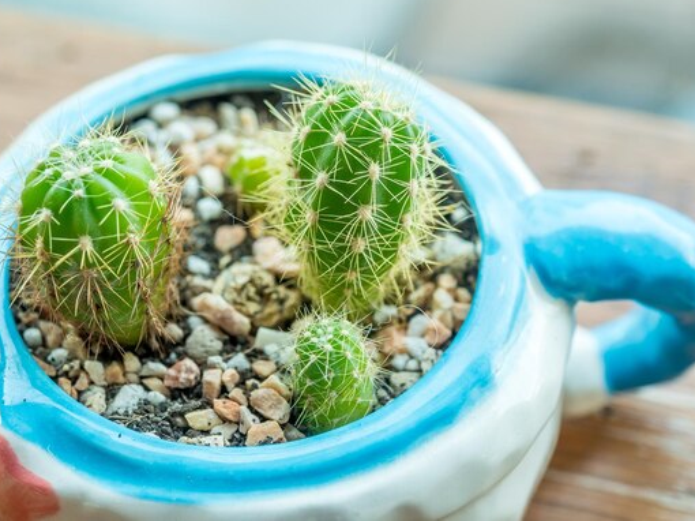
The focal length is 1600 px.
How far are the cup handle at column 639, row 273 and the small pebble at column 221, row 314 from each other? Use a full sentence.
The actual distance between the cup handle at column 639, row 273 and the small pebble at column 221, row 314 is close to 0.067 m.
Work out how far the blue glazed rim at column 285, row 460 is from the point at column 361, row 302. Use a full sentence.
The direct distance between the blue glazed rim at column 285, row 460 and the point at column 361, row 302 works out to 0.038 m.
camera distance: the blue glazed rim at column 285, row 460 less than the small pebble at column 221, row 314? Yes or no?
Yes.
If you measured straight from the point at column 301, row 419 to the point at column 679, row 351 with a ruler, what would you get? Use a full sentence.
Going straight from the point at column 301, row 419 to the point at column 679, row 351 covers 0.072 m.
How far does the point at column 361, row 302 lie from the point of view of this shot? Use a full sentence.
The point at column 361, row 302 is at a depth of 0.254 m.
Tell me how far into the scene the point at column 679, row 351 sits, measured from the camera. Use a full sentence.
In camera coordinates, the point at column 679, row 351 has a depth of 0.274 m.
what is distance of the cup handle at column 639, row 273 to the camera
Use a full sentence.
The range from the camera to the cup handle at column 639, row 273 is 0.249 m.
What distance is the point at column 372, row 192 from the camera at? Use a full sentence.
In this image, the depth of the point at column 372, row 192 is roughly 0.233 m.
